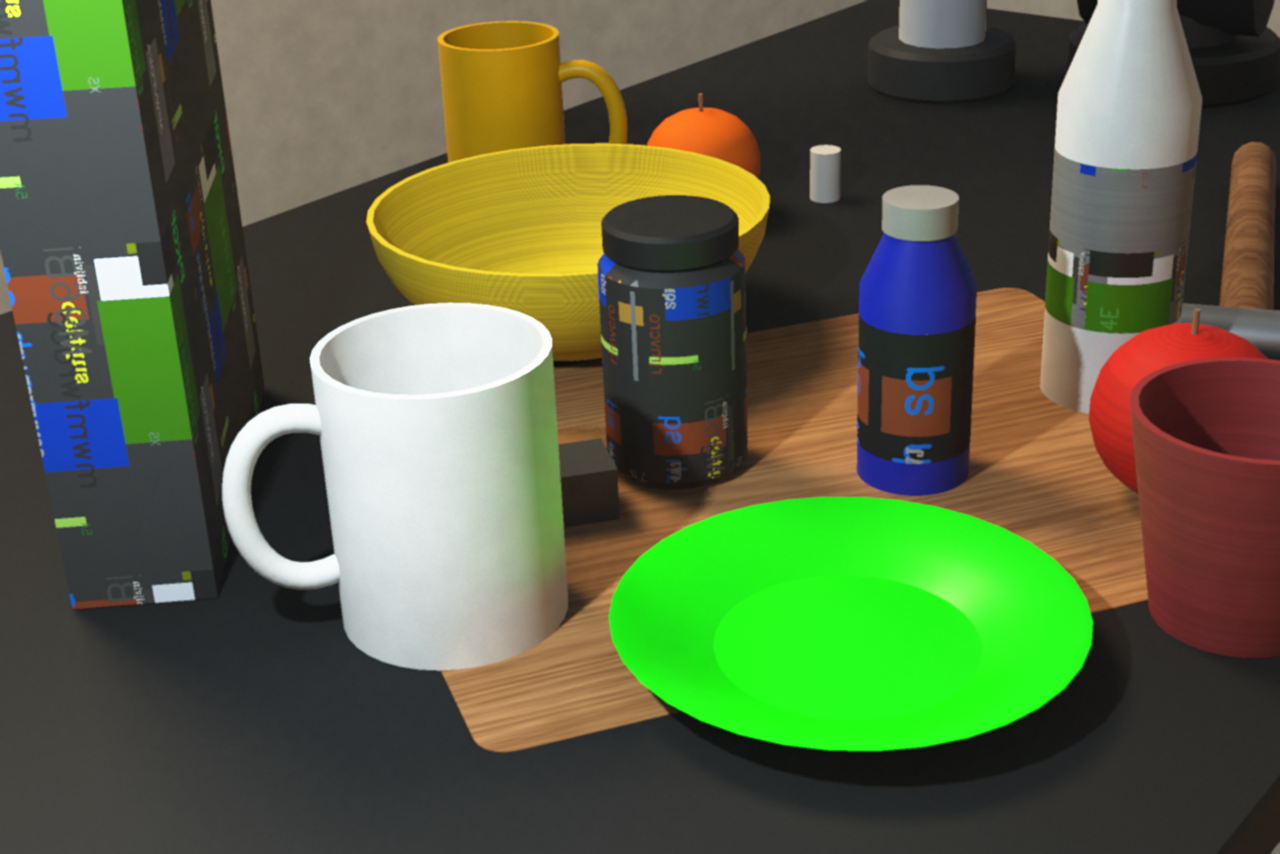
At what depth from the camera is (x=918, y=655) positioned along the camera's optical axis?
64.5cm

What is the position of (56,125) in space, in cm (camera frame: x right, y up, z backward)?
(-19.8, 10.2, -62.2)

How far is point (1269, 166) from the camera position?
1.057m

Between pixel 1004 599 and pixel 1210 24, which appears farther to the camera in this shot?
pixel 1210 24

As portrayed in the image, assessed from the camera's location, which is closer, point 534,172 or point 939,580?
point 939,580

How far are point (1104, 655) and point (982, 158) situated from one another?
1.892 ft

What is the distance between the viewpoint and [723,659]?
64.8cm

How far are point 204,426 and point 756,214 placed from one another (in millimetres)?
332

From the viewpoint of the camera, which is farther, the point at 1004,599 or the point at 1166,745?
the point at 1004,599

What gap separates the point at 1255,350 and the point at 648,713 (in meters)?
0.289

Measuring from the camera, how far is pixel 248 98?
3.454 metres

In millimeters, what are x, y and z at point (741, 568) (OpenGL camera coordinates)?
(38, -54, -694)

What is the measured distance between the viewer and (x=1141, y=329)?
2.635 ft

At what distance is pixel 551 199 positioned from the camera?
3.285 feet

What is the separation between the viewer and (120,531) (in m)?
0.691

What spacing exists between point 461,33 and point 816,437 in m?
0.378

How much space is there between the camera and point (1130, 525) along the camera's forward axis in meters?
0.731
